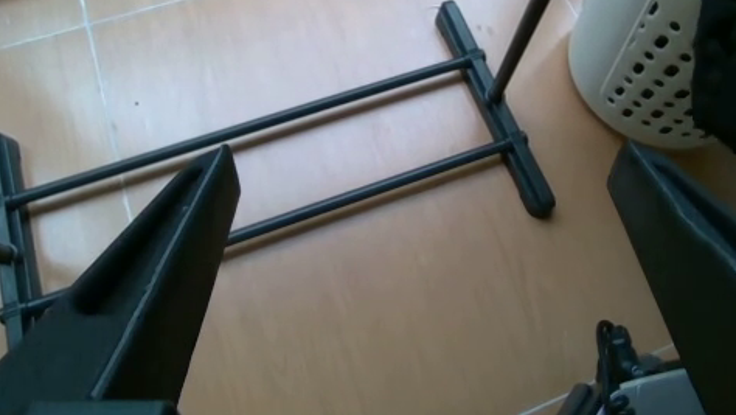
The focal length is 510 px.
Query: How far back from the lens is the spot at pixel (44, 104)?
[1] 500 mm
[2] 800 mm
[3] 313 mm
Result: [2]
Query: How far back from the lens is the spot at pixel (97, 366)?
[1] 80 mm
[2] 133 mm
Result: [2]
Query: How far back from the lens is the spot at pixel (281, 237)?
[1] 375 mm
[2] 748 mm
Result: [2]
